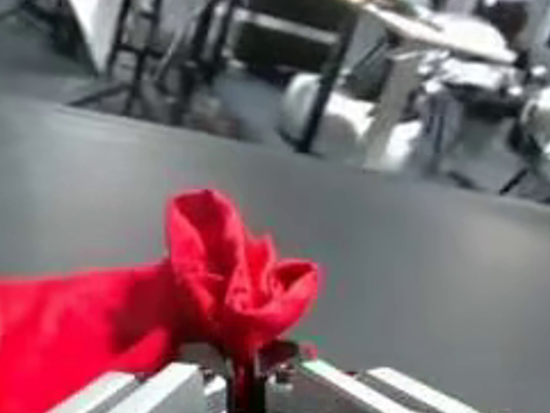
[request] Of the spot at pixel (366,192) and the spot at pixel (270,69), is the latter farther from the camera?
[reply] Yes.
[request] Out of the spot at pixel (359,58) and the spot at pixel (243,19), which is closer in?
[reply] spot at pixel (359,58)
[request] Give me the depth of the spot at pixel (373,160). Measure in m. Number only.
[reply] 2.00
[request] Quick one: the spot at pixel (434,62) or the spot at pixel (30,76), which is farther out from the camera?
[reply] spot at pixel (30,76)
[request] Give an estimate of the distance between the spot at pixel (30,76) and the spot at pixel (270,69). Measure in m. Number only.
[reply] 1.60
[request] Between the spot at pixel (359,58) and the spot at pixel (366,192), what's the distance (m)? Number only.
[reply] 2.79
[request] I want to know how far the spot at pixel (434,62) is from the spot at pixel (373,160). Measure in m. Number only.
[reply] 0.47
